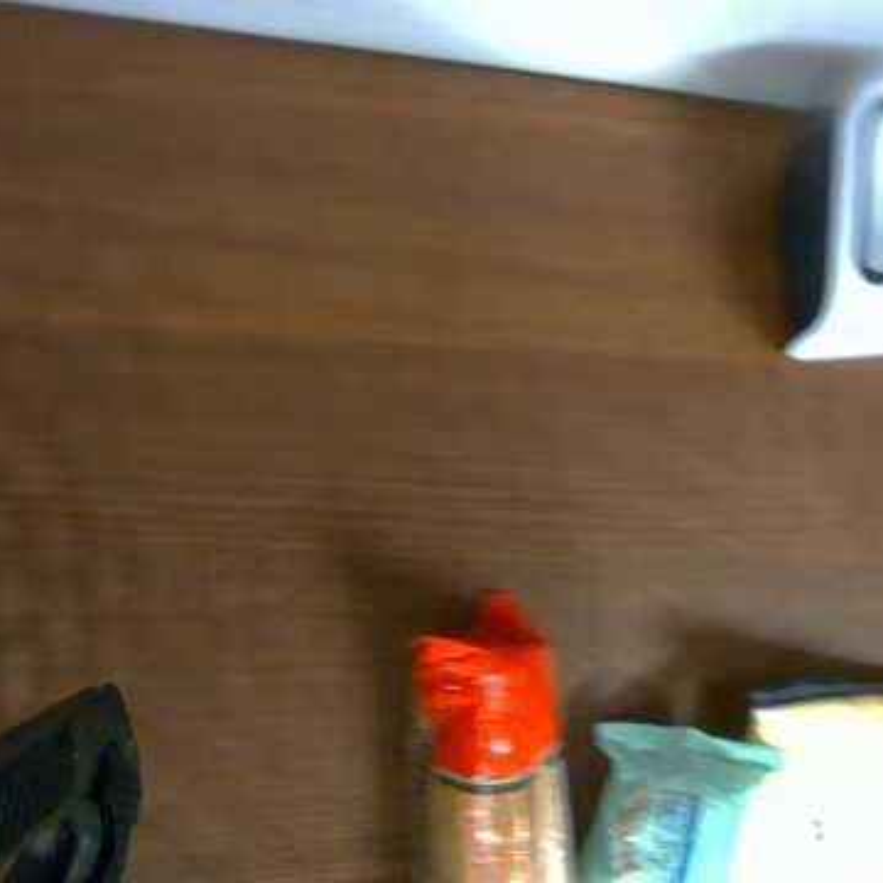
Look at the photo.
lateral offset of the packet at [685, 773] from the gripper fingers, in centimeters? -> Approximately 7.0 centimeters right.
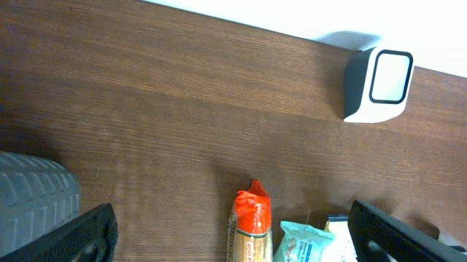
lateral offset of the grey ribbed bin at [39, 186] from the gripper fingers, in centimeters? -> Approximately 19.2 centimeters left.
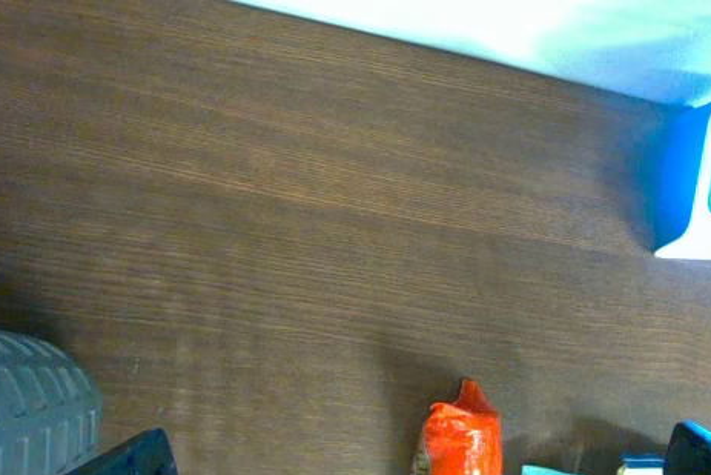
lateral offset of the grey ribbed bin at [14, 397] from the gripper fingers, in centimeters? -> Approximately 19.1 centimeters left.
